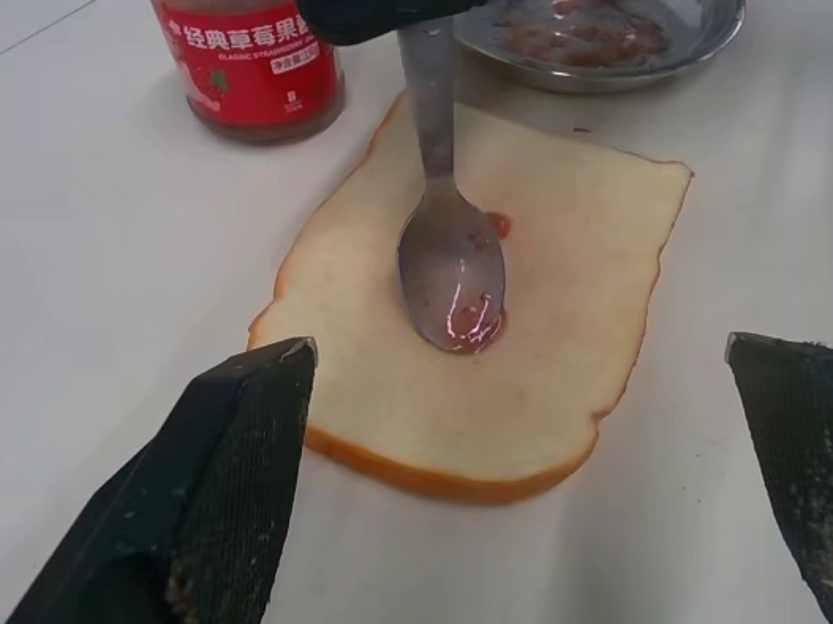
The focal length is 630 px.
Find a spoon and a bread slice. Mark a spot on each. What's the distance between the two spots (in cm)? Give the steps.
Spoon: at (449, 256), depth ≈ 17.4 cm
Bread slice: at (568, 281), depth ≈ 18.4 cm
Gap in the image plane ≈ 3.5 cm
Depth gap = 18.4 - 17.4 = 1.0 cm
Total distance = sqrt(gap in the image plane^2 + depth gap^2) = sqrt(3.5^2 + 1.0^2) = 3.6 cm
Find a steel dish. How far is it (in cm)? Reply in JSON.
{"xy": [710, 29], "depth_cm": 25.8}
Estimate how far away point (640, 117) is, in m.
0.24
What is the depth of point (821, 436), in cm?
7.7
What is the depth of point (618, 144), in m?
0.23
